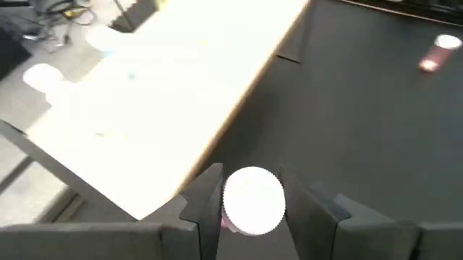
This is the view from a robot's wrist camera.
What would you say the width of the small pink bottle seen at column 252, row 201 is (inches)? It's about 0.9 in across.
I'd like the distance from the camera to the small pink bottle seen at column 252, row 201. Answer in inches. It's about 3.2 in away.
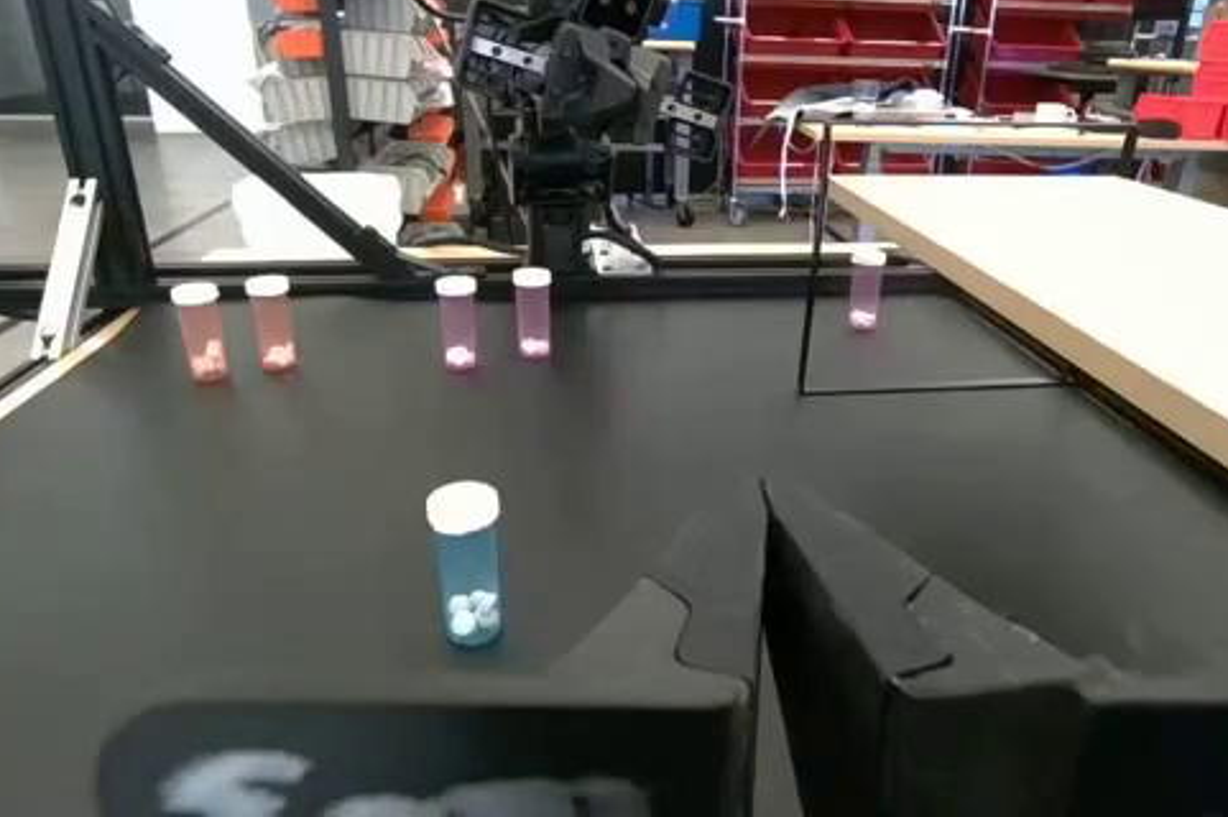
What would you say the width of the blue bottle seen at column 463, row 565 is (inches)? It's about 0.9 in across.
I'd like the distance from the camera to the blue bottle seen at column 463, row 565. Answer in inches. It's about 12.3 in away.
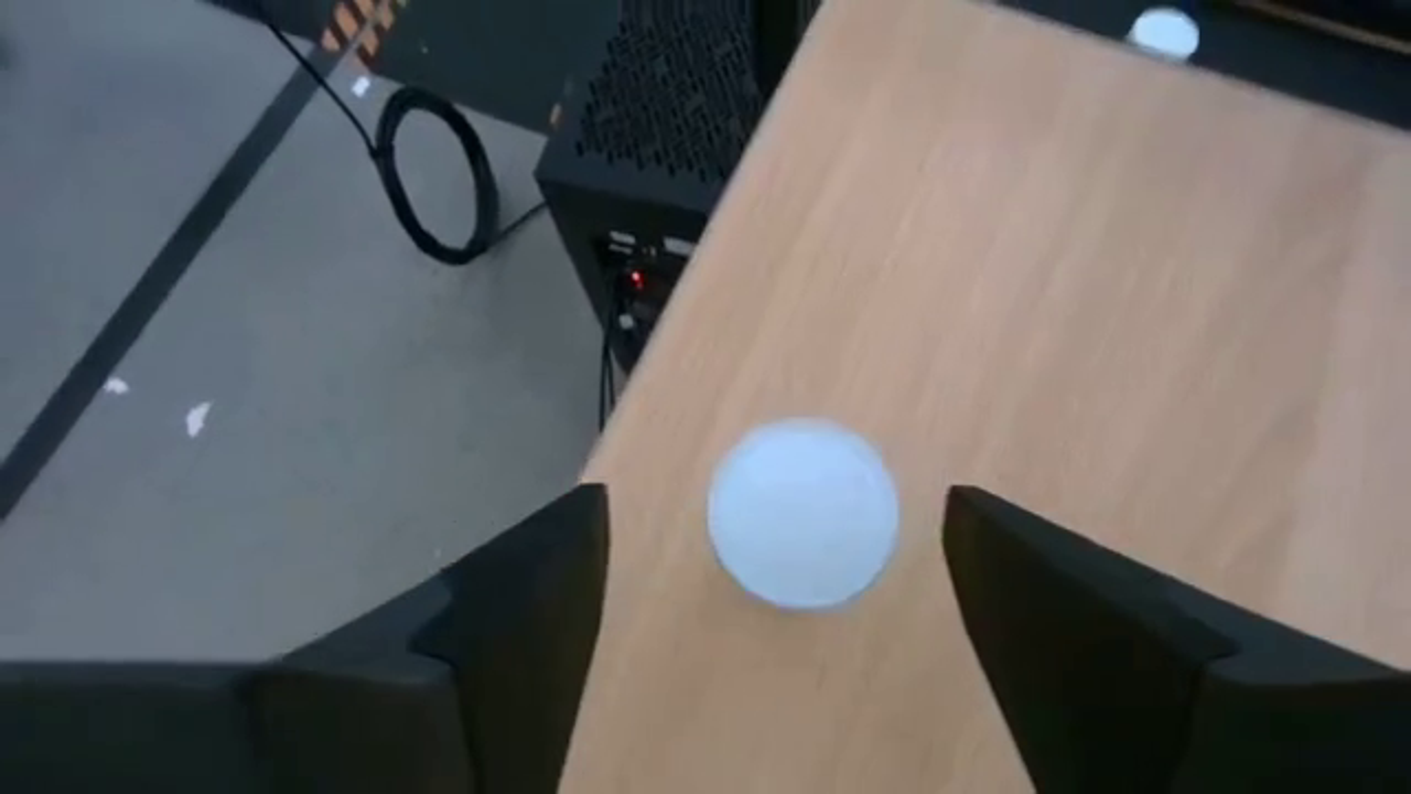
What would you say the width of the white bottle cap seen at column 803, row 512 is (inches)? It's about 1.0 in across.
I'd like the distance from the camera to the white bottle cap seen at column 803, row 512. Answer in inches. It's about 3.7 in away.
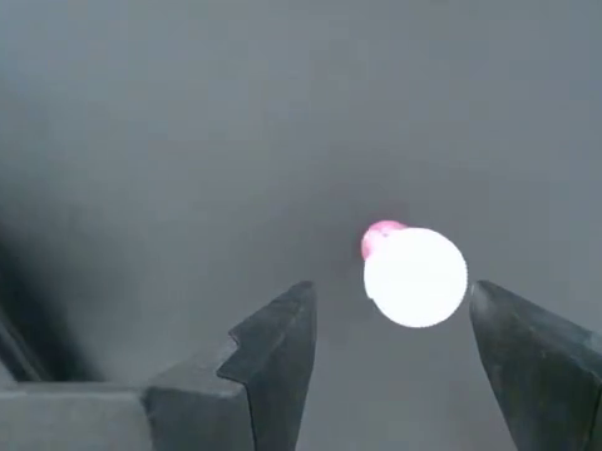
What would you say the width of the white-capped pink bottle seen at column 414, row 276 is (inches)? It's about 1.0 in across.
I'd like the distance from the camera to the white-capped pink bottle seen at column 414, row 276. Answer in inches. It's about 3.7 in away.
